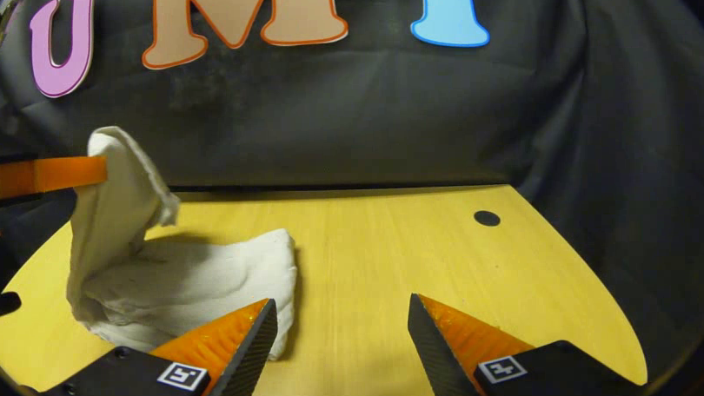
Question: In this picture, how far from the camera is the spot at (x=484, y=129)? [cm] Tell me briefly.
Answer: 53.8 cm, roughly.

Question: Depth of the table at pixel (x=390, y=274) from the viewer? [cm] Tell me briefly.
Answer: 41.8 cm from the camera.

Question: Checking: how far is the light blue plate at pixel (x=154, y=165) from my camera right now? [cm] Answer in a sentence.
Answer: This photo doesn't show any light blue plate.

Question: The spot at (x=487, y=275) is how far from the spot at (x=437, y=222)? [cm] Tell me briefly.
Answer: Looks like 16.9 cm.

